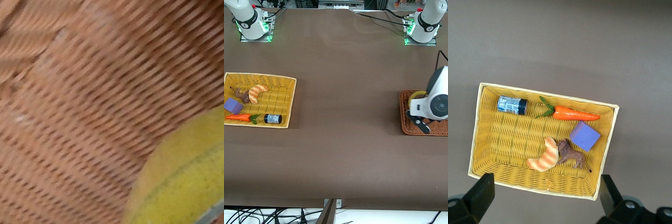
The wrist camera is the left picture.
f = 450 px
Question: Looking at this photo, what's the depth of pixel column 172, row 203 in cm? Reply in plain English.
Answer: Roughly 11.5 centimeters.

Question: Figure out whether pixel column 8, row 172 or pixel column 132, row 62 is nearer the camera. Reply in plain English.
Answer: Should be pixel column 132, row 62.

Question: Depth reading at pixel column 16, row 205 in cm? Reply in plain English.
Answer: Looks like 32.6 centimeters.

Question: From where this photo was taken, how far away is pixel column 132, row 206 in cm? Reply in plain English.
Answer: It's about 12.9 centimeters away.

